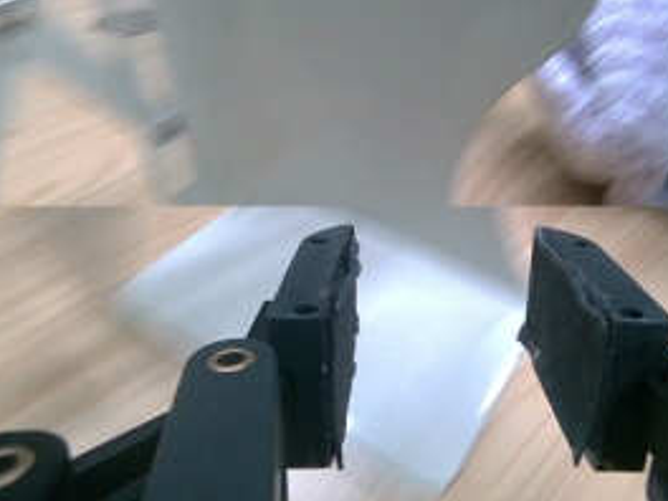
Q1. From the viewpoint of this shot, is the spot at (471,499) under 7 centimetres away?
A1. no

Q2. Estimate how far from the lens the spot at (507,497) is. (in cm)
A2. 15.3

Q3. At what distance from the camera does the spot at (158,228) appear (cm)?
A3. 24.0

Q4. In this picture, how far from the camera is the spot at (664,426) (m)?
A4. 0.068

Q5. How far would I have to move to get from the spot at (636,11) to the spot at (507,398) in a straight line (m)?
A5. 0.168

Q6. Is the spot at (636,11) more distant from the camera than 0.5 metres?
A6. no

